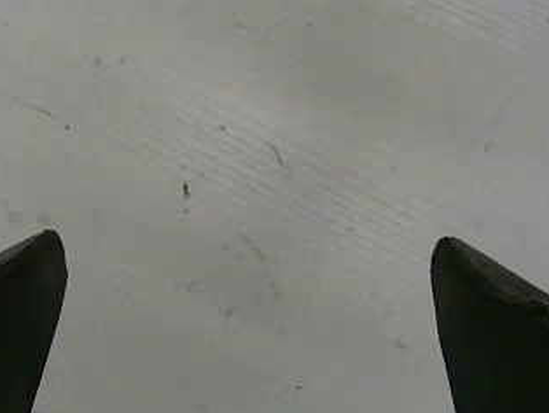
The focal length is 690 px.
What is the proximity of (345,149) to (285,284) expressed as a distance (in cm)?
7.1

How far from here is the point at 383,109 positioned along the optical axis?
0.293 metres

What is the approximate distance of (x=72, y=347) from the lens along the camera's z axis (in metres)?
0.352

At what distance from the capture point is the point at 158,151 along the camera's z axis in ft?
1.026

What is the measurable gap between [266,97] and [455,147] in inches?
3.33

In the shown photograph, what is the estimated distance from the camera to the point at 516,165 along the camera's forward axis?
29.3 centimetres

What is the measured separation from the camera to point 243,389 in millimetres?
346

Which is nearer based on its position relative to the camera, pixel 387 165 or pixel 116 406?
pixel 387 165

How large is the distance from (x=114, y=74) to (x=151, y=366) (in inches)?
5.78

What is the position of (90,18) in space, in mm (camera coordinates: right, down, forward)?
(-81, -83, 298)

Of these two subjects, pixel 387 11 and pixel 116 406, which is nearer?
pixel 387 11

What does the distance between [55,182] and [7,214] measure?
31 millimetres

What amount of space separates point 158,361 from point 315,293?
0.293 feet

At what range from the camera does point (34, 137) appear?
319 mm

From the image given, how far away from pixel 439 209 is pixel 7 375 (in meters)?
0.220

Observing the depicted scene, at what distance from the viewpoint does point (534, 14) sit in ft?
0.895

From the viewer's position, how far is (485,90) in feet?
0.934

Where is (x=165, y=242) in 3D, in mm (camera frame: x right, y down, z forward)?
(-52, 17, 327)

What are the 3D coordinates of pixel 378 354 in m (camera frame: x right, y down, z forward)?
(0.050, 0.070, 0.329)

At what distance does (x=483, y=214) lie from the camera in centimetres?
30.1

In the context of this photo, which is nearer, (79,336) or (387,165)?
(387,165)
